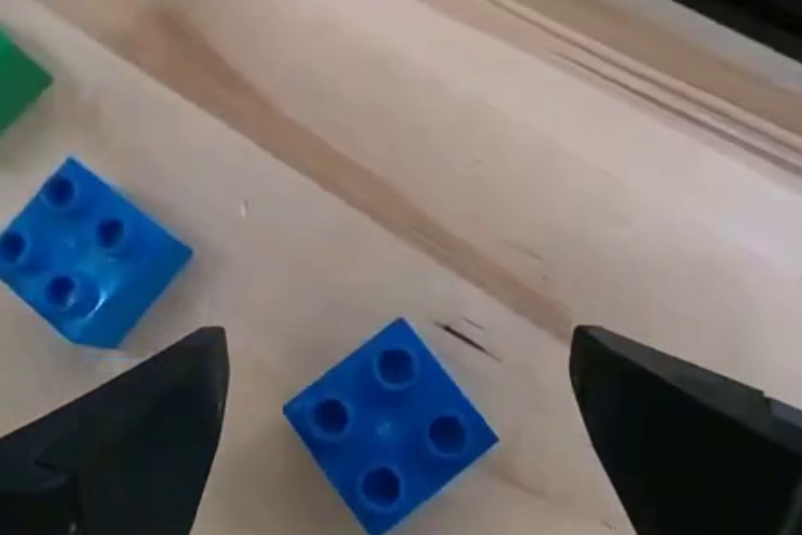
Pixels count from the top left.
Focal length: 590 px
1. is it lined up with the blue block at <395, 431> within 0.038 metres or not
yes
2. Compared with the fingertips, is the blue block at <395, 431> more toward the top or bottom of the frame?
bottom
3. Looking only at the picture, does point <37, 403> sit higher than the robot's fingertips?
no
